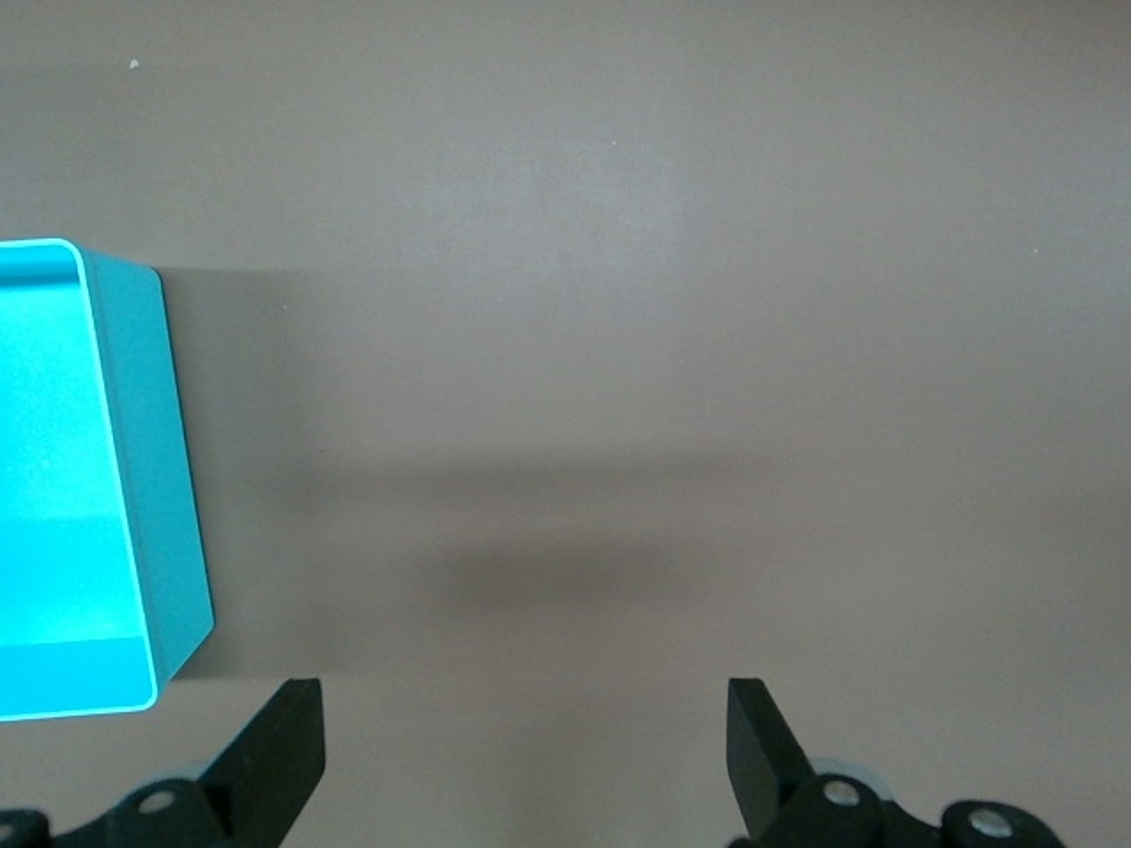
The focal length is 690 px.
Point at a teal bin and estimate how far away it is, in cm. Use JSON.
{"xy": [103, 582], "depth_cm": 57.1}
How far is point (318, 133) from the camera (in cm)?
51.3
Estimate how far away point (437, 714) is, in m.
0.598
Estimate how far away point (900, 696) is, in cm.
60.5
